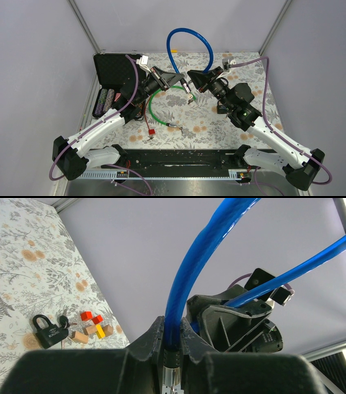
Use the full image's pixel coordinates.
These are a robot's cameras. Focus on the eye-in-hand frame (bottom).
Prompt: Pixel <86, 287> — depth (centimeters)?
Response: Roughly 69.0cm

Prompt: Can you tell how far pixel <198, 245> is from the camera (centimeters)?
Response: Roughly 9.4cm

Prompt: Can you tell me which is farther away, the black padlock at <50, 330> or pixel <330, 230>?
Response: Pixel <330, 230>

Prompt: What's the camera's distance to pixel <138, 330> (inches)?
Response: Roughly 31.4in

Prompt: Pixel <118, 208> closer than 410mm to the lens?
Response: No

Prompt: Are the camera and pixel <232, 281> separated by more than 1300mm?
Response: No

